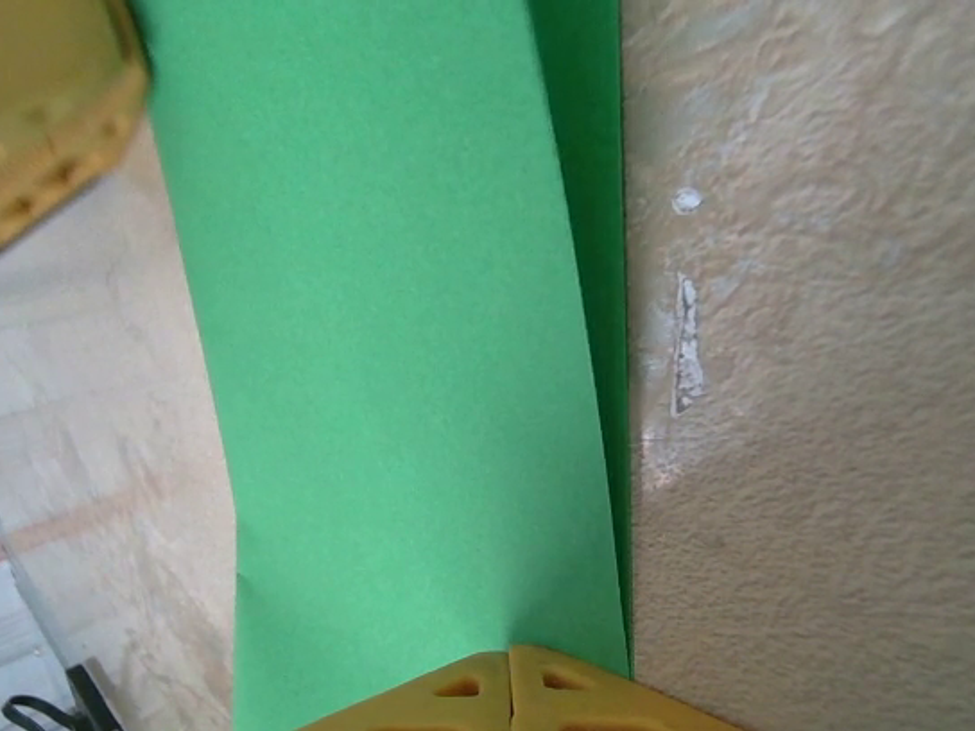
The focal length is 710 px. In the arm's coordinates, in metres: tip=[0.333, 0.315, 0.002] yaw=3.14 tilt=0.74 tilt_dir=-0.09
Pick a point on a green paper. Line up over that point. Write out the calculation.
Green paper: pixel (359, 147)
Spot straight below the gripper: (520, 680)
Offset right in the image ≈ -0.023 m
Offset up in the image ≈ 0.066 m
Image right, in the arm's axes = (cos(yaw), sin(yaw)) = (cos(3.14), sin(3.14)) = (-1.000, 0.002)
Image up, in the arm's axes = (-sin(yaw), cos(yaw)) = (-0.002, -1.000)
Move = offset right * image right + offset up * image up = -0.023 * (-1.000, 0.002) + 0.066 * (-0.002, -1.000) = (0.023, -0.066) m
New position = tip + move = (0.333, 0.315) + (0.023, -0.066) = (0.356, 0.249) m
Distance to move = sqrt(0.023^2 + (-0.066)^2) = 0.070 m
Lined up already (within 0.02 m)? 0.070 >= 0.02, so no
